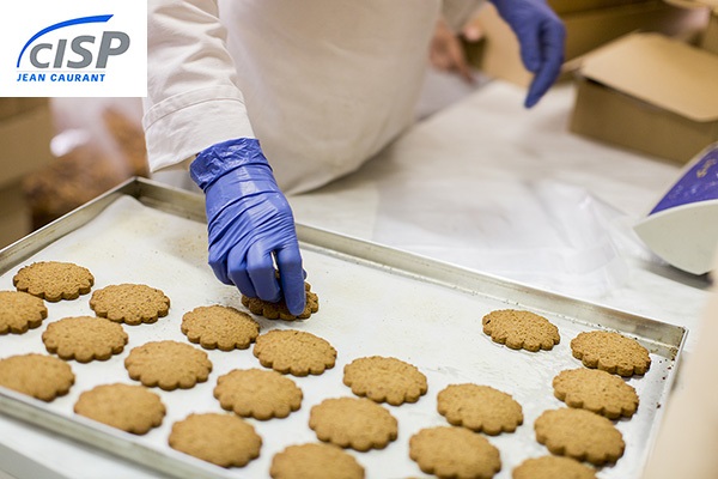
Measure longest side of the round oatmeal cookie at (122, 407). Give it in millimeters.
A ruler laid along the round oatmeal cookie at (122, 407) would read about 71 mm.
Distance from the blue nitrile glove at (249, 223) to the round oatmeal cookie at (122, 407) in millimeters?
A string stretched from the round oatmeal cookie at (122, 407) to the blue nitrile glove at (249, 223) would measure 222 mm.
